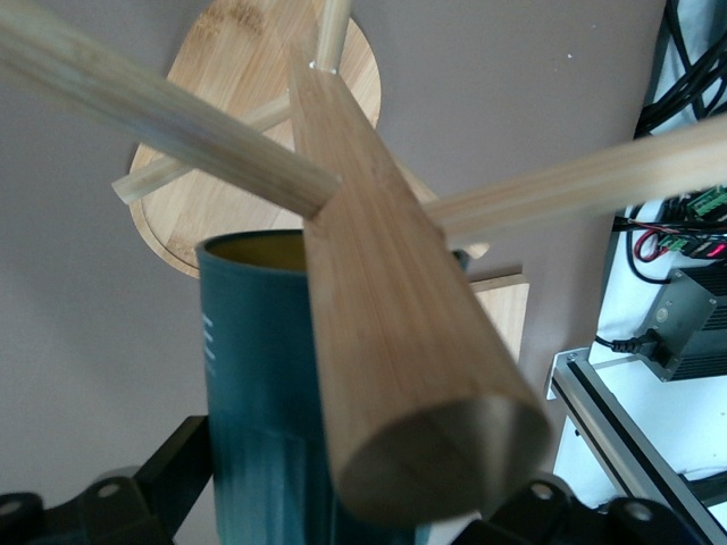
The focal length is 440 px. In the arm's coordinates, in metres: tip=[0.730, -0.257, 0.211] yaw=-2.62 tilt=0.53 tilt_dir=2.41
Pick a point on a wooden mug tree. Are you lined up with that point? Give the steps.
Wooden mug tree: at (437, 426)
Spot straight below the gripper: (300, 207)
Error right in the picture ≈ 0.005 m
Error up in the picture ≈ 0.107 m, ignoring height (the point only appears below the landing spot because of the viewpoint)
Picture right, in the arm's axes = (cos(yaw), sin(yaw)) = (cos(-2.62), sin(-2.62)) = (-0.867, -0.498)
Picture up, in the arm's axes = (-sin(yaw), cos(yaw)) = (0.498, -0.867)
Move = error right · picture right + error up · picture up = 0.005 · (-0.867, -0.498) + 0.107 · (0.498, -0.867) = (0.049, -0.095) m
Goal = tip + move = (0.730, -0.257) + (0.049, -0.095) = (0.779, -0.352) m
Length of the move = √(0.049² + (-0.095)²) = 0.107 m
Lined up (within 0.02 m)? 0.107 ≥ 0.02, so no
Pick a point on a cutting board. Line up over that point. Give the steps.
Cutting board: at (231, 63)
Spot straight below the gripper: (300, 207)
Error right in the picture ≈ -0.032 m
Error up in the picture ≈ 0.104 m
Picture right, in the arm's axes = (cos(yaw), sin(yaw)) = (cos(-2.62), sin(-2.62)) = (-0.867, -0.498)
Picture up, in the arm's axes = (-sin(yaw), cos(yaw)) = (0.498, -0.867)
Move = error right · picture right + error up · picture up = -0.032 · (-0.867, -0.498) + 0.104 · (0.498, -0.867) = (0.080, -0.074) m
Goal = tip + move = (0.730, -0.257) + (0.080, -0.074) = (0.810, -0.331) m
Length of the move = √(0.080² + (-0.074)²) = 0.109 m
Lined up before the move (within 0.02 m)? 0.109 ≥ 0.02, so no
